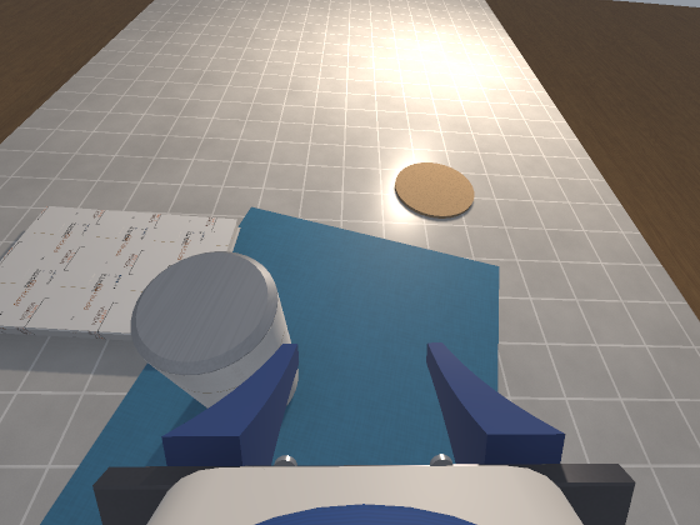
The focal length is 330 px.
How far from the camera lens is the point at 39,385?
0.250 meters

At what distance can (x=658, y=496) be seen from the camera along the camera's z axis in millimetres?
218

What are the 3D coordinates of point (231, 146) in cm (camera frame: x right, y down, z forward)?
(-15.1, -14.8, 43.1)

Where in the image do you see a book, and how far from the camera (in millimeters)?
(86,270), 293 millimeters

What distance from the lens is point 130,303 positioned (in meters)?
0.276

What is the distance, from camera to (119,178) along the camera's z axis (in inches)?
15.25

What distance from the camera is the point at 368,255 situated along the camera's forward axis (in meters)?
0.331

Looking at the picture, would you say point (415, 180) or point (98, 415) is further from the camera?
point (415, 180)

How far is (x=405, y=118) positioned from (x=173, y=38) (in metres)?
0.463

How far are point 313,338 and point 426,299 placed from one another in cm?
10.9

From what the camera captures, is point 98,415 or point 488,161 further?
point 488,161

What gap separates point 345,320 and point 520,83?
0.559 metres

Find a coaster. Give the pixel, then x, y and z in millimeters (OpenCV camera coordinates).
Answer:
(434, 190), at (101, -85, 391)

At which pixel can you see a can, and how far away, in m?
(210, 323), 0.150 m

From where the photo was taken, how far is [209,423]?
85mm

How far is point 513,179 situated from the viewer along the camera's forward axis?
0.416m

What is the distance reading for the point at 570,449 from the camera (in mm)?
234

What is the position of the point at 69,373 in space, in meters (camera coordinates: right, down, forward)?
(-0.212, 0.084, 0.256)

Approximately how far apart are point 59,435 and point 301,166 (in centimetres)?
33.0

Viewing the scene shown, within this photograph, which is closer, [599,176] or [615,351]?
[615,351]
